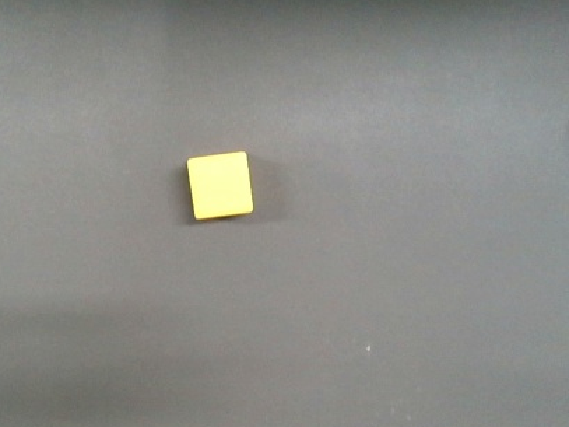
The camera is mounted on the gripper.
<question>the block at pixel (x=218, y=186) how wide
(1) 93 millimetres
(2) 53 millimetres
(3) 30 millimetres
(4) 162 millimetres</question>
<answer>2</answer>
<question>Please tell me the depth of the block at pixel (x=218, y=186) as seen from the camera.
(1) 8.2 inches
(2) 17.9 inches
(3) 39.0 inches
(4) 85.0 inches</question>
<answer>2</answer>
